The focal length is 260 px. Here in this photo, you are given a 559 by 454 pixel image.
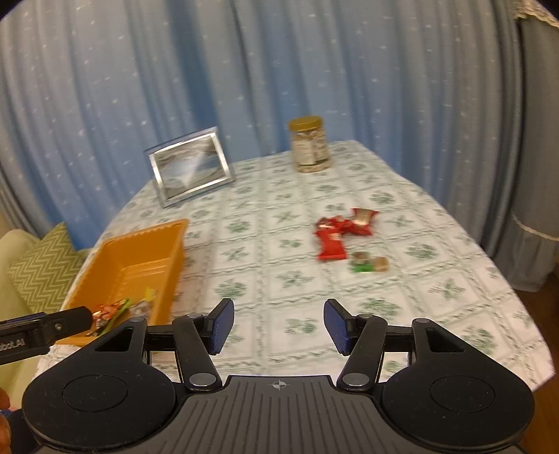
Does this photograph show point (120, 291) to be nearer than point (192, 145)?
Yes

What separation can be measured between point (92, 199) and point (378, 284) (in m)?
1.23

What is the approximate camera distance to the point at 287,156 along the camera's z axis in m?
0.84

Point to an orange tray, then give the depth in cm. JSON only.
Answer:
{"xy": [115, 251], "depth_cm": 47.6}

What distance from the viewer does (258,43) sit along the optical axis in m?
0.68

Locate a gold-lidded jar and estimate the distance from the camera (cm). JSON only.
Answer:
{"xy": [310, 144], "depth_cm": 64.2}

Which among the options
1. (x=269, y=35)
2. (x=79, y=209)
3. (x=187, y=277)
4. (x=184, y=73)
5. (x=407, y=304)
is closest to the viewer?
(x=407, y=304)

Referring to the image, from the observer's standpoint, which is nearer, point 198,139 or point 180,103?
point 198,139

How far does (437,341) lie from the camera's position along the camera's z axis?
0.239 ft

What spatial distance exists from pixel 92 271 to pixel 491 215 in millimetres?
1692

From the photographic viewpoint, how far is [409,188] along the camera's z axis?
52.0cm

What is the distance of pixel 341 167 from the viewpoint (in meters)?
0.68

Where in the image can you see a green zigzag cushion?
[45,265]

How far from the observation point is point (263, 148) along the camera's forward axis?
2.950 ft

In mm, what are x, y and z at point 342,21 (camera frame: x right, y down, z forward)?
(221, -768, 648)

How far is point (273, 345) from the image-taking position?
0.979 feet

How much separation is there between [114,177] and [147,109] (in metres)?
0.34

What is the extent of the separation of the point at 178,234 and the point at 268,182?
326 mm

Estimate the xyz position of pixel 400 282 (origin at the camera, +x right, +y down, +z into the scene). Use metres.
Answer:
(0.169, 0.056, 0.332)

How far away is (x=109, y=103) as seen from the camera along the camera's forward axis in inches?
29.24
